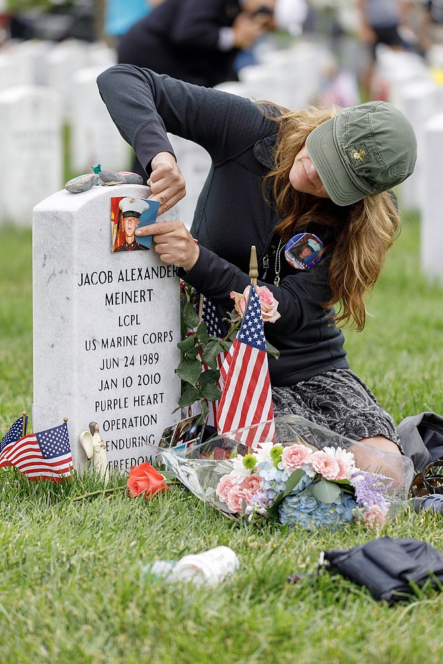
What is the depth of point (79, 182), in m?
5.961
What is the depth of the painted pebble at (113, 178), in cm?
613.7
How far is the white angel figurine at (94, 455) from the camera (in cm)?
603.9
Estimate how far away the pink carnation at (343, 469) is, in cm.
548.4
